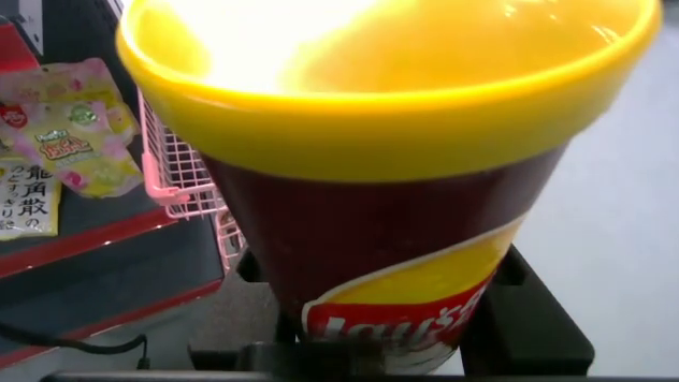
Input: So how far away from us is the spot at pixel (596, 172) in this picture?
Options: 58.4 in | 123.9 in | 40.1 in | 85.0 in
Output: 58.4 in
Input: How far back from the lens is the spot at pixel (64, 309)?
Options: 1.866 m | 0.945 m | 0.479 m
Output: 0.945 m
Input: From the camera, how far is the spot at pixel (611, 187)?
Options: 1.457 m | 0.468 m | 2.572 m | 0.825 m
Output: 1.457 m
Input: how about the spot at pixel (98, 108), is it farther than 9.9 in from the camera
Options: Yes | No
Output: Yes
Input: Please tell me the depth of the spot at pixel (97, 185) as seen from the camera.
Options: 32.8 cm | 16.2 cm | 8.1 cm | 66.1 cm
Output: 66.1 cm
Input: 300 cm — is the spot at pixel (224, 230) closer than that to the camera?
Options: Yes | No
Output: Yes
